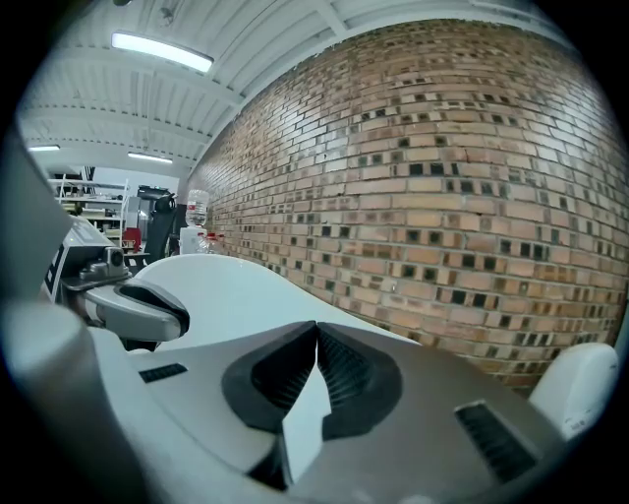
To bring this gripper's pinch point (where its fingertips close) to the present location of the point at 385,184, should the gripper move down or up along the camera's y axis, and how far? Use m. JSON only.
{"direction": "up", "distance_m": 0.293}

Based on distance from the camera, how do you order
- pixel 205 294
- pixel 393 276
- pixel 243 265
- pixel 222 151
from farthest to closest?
pixel 222 151, pixel 243 265, pixel 205 294, pixel 393 276

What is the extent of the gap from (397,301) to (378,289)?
0.081 meters

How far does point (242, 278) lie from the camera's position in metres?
0.814

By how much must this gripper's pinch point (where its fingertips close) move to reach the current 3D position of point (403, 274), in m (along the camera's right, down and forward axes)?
(0.317, 0.035, 0.364)

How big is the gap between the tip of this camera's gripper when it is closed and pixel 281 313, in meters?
0.686

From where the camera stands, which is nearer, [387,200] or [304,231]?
[387,200]

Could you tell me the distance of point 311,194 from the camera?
70.9 cm

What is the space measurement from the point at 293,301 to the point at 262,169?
0.918 m

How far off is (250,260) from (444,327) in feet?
3.797

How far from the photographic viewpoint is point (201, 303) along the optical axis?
634mm

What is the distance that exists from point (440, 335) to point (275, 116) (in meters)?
1.620

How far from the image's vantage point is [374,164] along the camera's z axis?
0.519 metres

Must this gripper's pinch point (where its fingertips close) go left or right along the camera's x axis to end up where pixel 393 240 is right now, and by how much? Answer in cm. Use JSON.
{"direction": "right", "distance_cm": 28.7}

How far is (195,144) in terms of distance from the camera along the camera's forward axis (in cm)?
269.0

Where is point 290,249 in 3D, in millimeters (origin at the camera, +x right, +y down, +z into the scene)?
(-130, 4, 795)

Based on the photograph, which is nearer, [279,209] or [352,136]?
[352,136]

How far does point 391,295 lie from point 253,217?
993 millimetres

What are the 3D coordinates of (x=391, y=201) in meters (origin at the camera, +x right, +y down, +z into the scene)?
(0.280, -0.172, 0.491)

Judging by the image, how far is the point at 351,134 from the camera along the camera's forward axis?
0.571m

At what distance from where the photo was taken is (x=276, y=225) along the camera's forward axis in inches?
34.09

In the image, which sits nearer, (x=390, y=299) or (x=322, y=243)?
(x=390, y=299)

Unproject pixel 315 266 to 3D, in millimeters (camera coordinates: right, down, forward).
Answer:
(7, 82, 693)

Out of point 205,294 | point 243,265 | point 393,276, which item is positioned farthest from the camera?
point 243,265

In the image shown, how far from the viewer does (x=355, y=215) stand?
576 mm

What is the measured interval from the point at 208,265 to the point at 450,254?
1099 mm

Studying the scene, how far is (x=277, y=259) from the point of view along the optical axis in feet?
2.821
